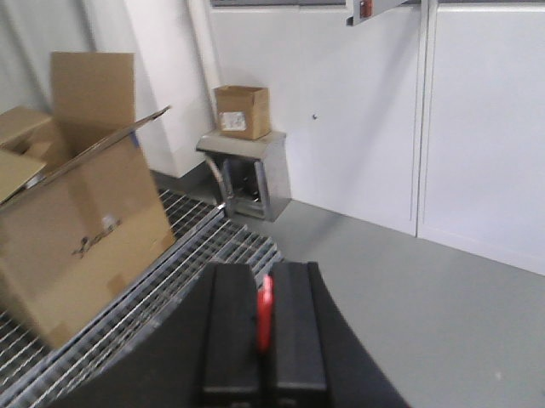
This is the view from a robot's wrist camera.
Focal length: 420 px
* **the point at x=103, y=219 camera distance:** 121.8cm
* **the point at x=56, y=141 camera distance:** 150.9cm
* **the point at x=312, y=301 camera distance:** 9.5cm
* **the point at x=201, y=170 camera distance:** 217.7cm
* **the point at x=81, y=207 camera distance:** 114.9cm
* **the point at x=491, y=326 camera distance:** 127.6cm
